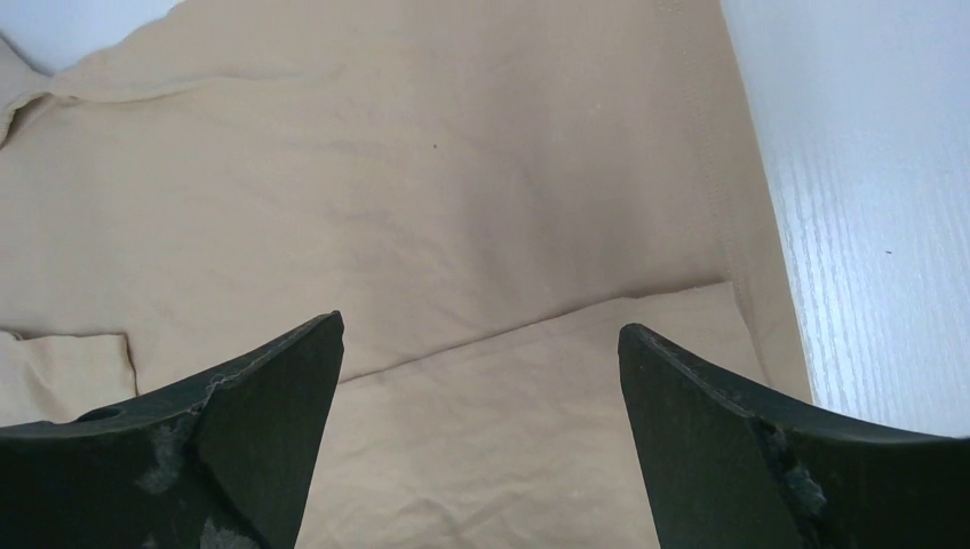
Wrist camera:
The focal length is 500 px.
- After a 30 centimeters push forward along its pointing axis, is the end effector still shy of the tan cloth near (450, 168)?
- No.
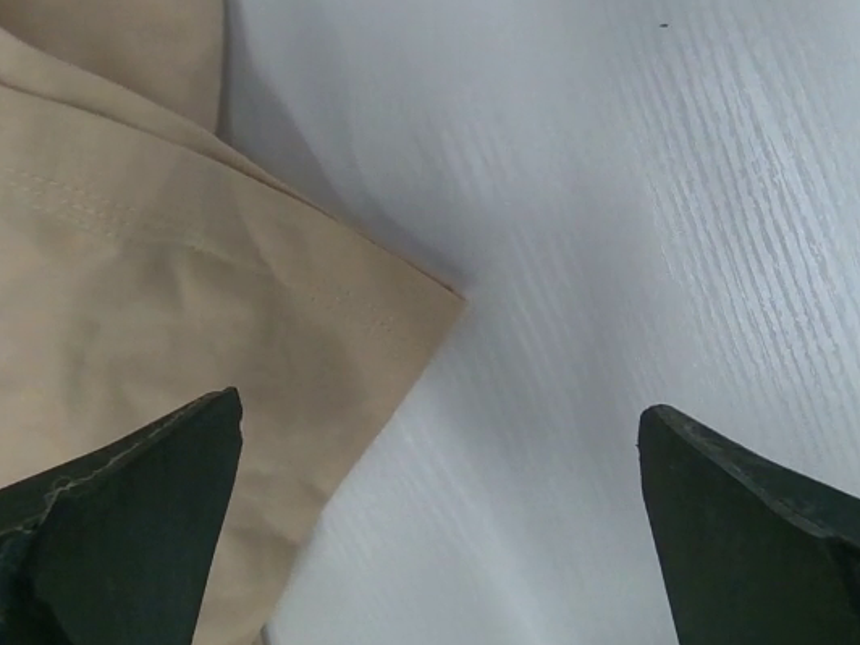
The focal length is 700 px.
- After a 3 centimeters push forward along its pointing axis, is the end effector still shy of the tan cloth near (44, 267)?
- Yes.
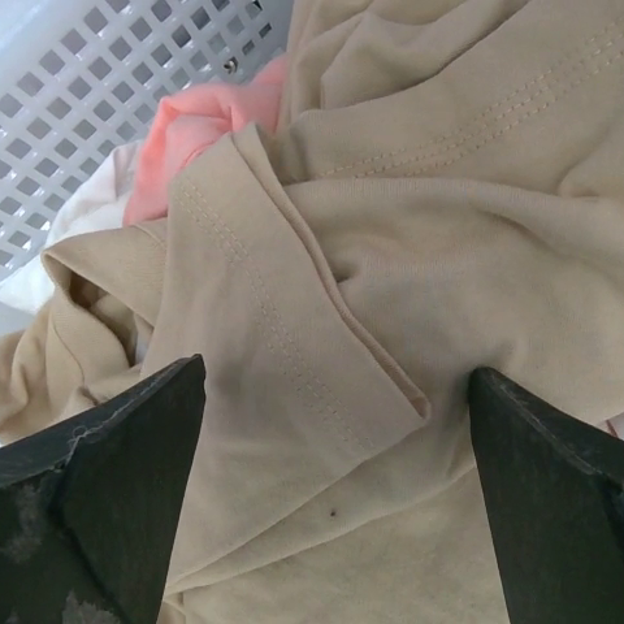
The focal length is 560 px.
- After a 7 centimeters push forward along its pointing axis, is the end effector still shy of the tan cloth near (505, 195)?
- No.
